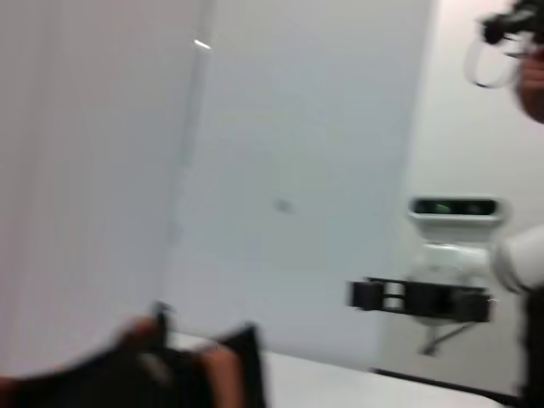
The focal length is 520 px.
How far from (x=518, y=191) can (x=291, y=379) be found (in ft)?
3.967

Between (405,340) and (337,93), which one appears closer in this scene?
(337,93)

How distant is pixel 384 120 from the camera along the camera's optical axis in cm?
91.5

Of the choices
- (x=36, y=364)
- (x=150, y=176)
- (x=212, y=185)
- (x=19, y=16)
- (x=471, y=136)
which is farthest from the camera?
(x=471, y=136)

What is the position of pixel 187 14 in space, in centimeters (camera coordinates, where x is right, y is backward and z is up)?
(-12.2, -80.6, 29.7)

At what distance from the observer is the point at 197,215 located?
96.8 cm

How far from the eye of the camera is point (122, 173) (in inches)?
28.50

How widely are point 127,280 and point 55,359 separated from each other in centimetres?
16.5

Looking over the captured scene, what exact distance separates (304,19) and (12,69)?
0.558 metres

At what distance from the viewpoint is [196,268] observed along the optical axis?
3.167 feet

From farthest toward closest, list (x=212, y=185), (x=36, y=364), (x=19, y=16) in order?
(x=212, y=185)
(x=36, y=364)
(x=19, y=16)

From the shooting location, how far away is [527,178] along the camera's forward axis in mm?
1686

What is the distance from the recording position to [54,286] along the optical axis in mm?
632

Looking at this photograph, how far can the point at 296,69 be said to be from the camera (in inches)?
36.62

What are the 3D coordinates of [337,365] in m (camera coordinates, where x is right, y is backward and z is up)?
(0.126, -0.930, -0.286)

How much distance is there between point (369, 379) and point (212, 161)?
1.541 ft

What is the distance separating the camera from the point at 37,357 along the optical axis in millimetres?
628

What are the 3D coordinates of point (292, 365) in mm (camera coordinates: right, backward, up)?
(45, -888, -273)

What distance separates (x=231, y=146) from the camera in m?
0.955

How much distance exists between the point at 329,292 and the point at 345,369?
0.134 meters

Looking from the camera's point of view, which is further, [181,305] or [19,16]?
[181,305]

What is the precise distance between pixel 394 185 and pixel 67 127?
55.7 centimetres

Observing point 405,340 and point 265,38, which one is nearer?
point 265,38
